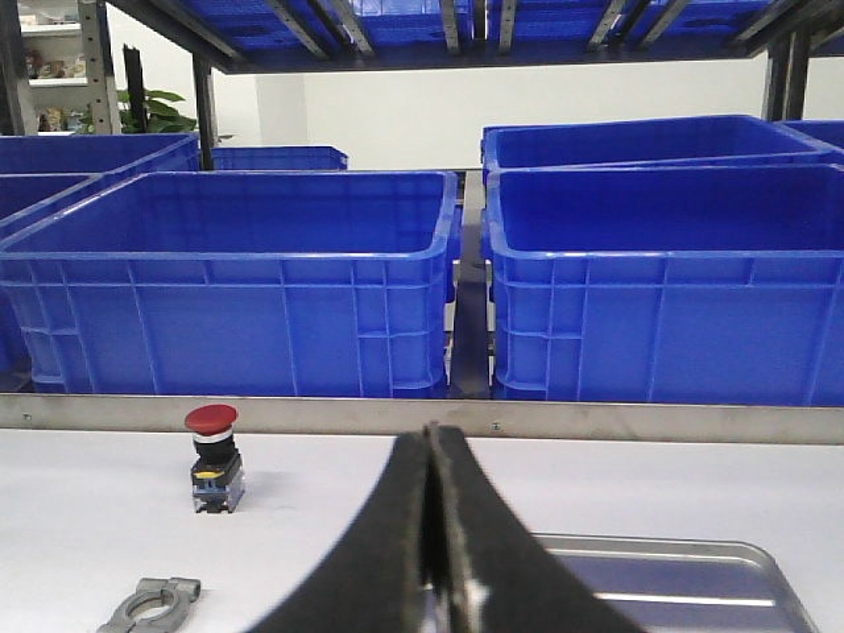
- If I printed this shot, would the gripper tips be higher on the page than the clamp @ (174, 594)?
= yes
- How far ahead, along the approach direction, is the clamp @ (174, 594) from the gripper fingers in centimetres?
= 21
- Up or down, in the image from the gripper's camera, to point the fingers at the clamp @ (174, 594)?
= down
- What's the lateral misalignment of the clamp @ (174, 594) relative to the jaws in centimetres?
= 15 to the left
